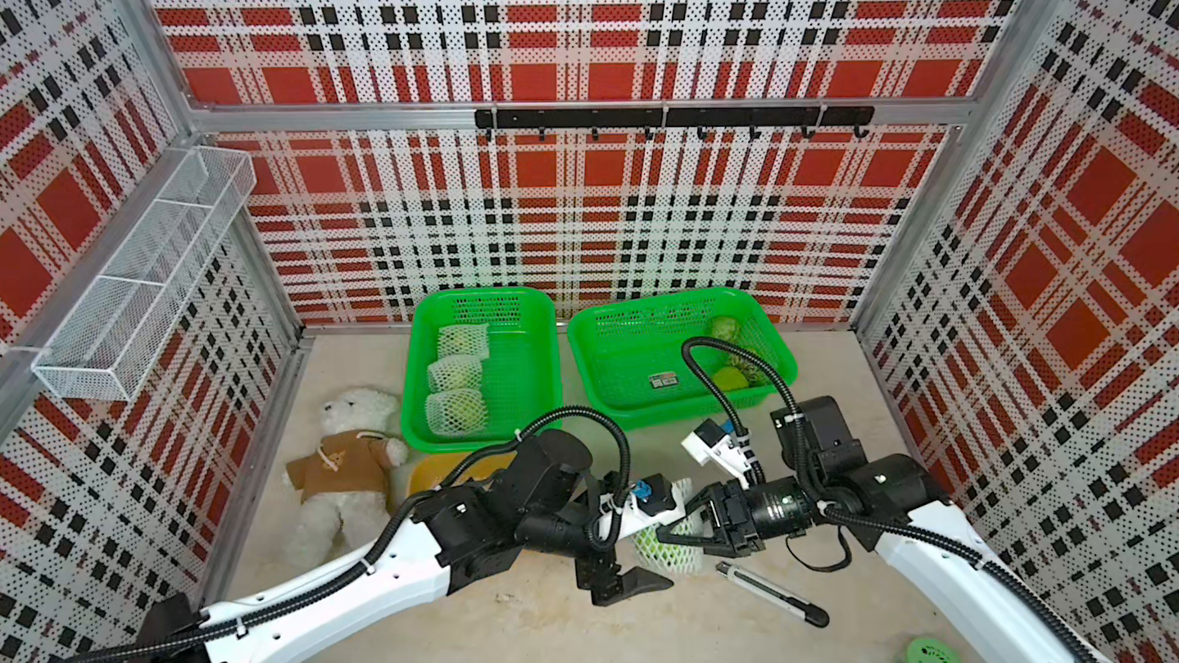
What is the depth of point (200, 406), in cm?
96.3
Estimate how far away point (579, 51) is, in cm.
86.0
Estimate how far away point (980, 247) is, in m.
0.937
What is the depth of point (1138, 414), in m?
0.686
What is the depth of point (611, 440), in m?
0.561
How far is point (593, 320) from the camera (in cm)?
114.2
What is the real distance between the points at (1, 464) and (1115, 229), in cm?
126.6
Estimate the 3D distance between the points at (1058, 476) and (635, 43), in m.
0.821
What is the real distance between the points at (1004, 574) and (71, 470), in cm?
94.7
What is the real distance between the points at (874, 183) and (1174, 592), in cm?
69.3
